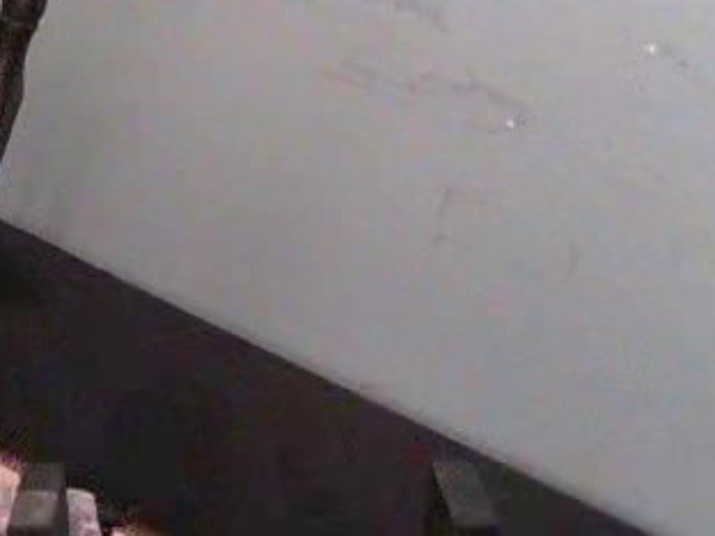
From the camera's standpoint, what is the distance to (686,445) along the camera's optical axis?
18.14 inches

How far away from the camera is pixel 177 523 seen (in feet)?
1.097

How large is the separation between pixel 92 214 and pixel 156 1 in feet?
0.380

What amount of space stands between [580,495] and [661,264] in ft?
0.415

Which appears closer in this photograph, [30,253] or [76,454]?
[76,454]

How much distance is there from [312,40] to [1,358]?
0.638 feet

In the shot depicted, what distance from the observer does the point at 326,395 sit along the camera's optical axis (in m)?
0.446

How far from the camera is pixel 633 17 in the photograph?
0.386 metres

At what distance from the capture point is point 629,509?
18.76 inches

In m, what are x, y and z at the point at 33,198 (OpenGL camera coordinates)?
(-0.169, 0.036, -0.451)

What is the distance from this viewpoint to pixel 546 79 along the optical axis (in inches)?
15.72

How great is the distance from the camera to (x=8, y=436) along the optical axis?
1.081 ft

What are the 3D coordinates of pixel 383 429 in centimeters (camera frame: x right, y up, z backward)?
(1.1, -7.6, -44.3)

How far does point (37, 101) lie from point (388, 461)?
0.792 ft

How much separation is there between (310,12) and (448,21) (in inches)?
2.35

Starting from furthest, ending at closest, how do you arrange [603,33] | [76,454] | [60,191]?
1. [60,191]
2. [603,33]
3. [76,454]

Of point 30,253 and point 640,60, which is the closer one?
point 640,60

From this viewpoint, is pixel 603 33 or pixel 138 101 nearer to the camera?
pixel 603 33

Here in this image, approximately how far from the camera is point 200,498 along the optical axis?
351mm

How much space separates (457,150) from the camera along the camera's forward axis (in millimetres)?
416

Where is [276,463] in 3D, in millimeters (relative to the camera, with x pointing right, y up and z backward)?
(-35, -83, -388)

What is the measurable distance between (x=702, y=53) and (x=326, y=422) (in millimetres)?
225

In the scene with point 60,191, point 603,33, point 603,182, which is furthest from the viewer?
point 60,191
